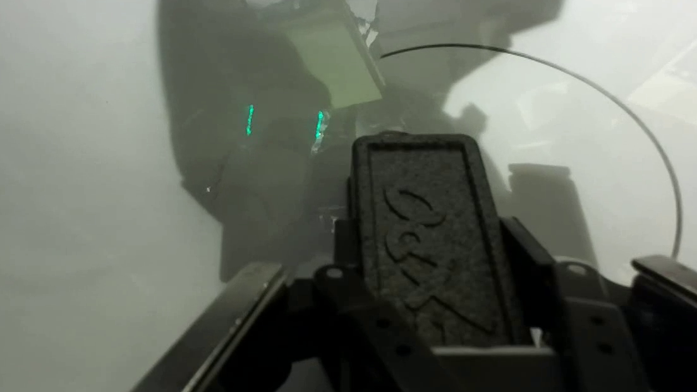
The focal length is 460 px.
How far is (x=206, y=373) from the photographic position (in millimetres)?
86

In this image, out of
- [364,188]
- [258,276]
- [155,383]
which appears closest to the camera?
[155,383]

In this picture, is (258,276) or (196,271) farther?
(196,271)

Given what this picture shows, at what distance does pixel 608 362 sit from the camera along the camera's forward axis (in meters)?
0.083

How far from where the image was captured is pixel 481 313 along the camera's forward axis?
13.5cm

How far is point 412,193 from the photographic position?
0.531 feet

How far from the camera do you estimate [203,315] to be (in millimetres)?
103

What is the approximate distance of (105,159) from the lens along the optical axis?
0.702 ft

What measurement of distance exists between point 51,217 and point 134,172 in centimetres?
3.8

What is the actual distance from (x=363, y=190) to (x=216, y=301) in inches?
2.79

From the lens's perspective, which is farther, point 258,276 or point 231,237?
point 231,237

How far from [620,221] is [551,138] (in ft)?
0.153

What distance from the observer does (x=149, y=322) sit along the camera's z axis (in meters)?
0.173

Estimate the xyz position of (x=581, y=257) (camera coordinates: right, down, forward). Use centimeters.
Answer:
(9.1, 2.4, 18.2)

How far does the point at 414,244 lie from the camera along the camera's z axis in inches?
5.92

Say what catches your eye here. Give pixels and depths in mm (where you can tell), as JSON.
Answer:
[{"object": "eraser", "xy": [430, 226], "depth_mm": 154}, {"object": "glossy whiteboard", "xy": [45, 162], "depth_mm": 213}, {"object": "drawn curve", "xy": [615, 99]}]

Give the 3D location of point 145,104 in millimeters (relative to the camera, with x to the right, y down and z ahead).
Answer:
(-101, -46, 232)

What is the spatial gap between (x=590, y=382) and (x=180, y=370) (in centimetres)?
7.2
